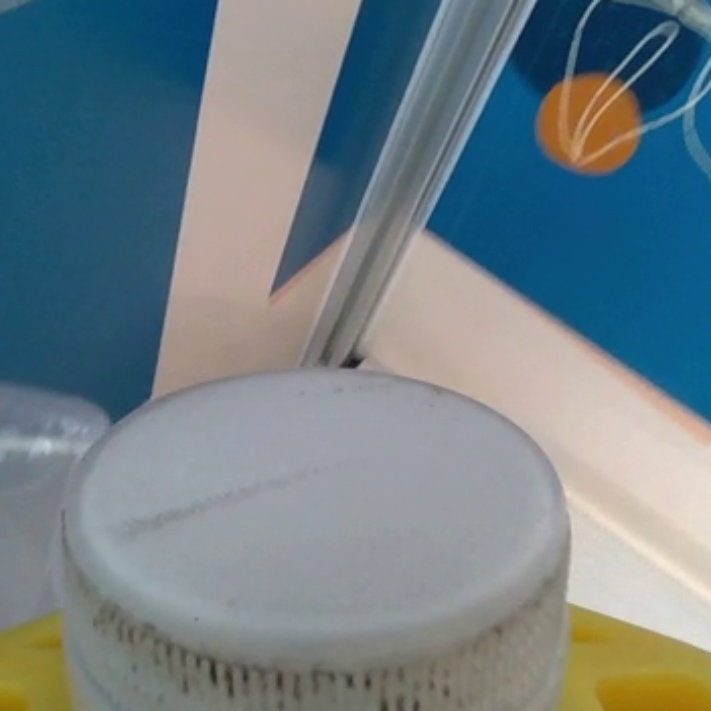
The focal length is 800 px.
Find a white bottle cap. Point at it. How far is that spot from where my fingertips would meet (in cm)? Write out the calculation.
Where the fingertips would meet: at (318, 637), depth ≈ 9.4 cm
White bottle cap: at (319, 556), depth ≈ 5.7 cm
Ahead = object depth − fingertip depth = 5.7 − 9.4 = -3.7 cm
Right of the fingertips ≈ -0.1 cm
Down from the fingertips ≈ -1.9 cm
Straight-line distance = √(ahead² + right² + down²) = √((-3.7)² + (-0.1)² + (-1.9)²) = 4.2 cm
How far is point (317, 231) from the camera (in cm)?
49.9
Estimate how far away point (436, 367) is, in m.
0.640
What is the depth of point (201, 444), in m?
0.069
